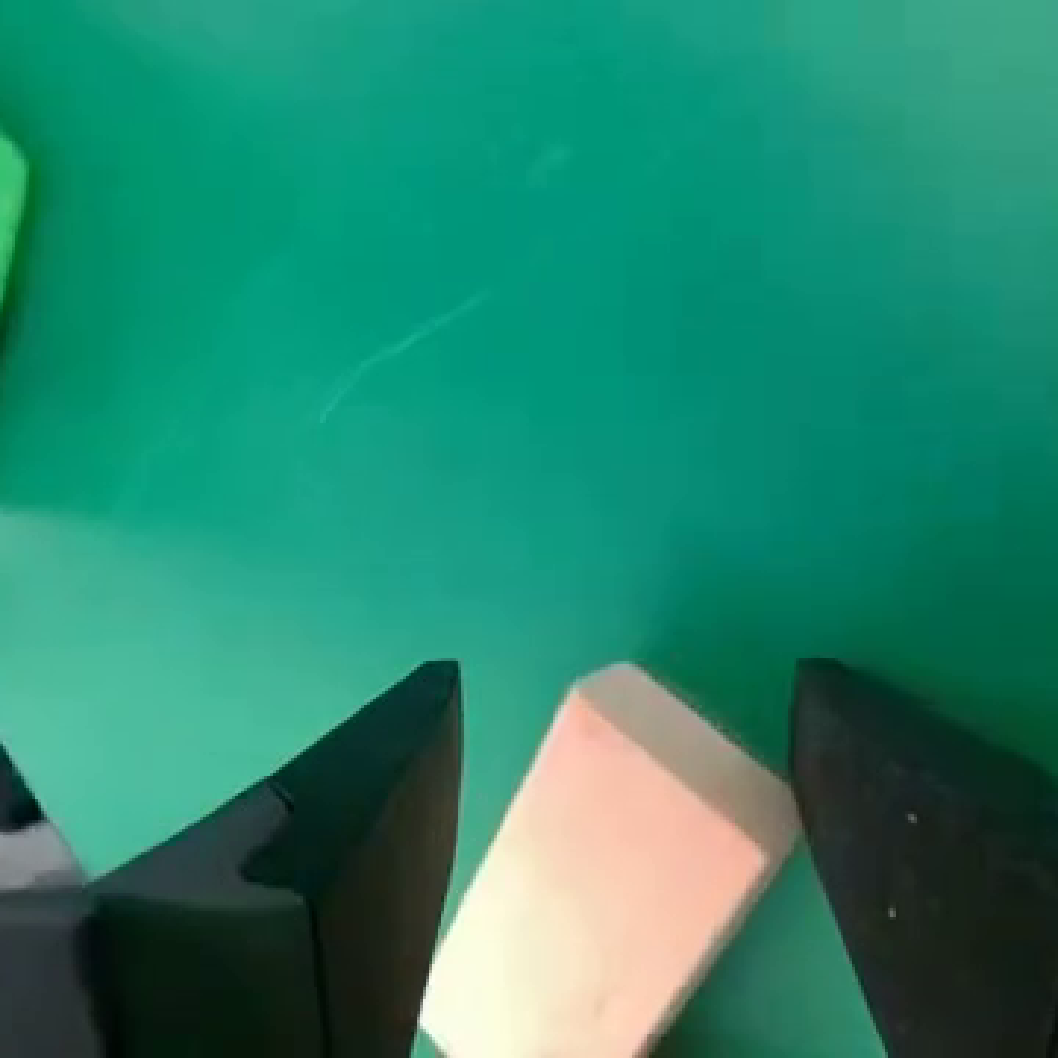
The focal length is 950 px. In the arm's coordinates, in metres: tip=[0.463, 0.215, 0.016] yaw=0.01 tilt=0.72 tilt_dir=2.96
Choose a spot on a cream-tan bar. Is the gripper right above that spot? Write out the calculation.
Cream-tan bar: pixel (618, 865)
Where the gripper would land: (708, 653)
Offset right in the picture ~ -0.001 m
Offset up in the picture ~ -0.023 m
Picture right, in the arm's axes = (cos(yaw), sin(yaw)) = (cos(0.01), sin(0.01)) = (1.000, 0.010)
Picture up, in the arm's axes = (-sin(yaw), cos(yaw)) = (-0.010, 1.000)
Move = offset right * picture right + offset up * picture up = -0.001 * (1.000, 0.010) + (-0.023) * (-0.010, 1.000) = (-0.001, -0.023) m
New position = tip + move = (0.463, 0.215) + (-0.001, -0.023) = (0.462, 0.192) m
Length of the move = sqrt((-0.001)**2 + (-0.023)**2) = 0.023 m
Lined up (within 0.02 m)? 0.023 >= 0.02, so no
